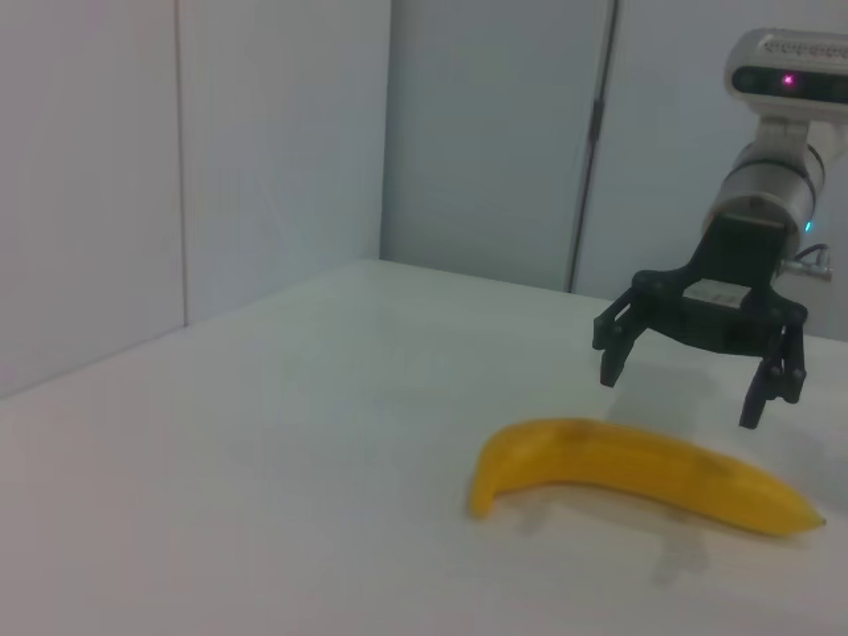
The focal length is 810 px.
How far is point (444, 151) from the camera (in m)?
0.951
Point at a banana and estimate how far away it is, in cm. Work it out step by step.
Position in the image: (636, 472)
Edge pixels: (476, 464), (786, 484)
Size in the image = √((786 - 476)² + (484 - 464)²) = 311 px
Actual size ≈ 17.1 cm
Depth = focal length × actual size / size in the image = 810 × 17.1 / 311 = 44.5 cm
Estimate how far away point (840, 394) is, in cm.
66.1
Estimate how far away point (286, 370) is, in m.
0.628
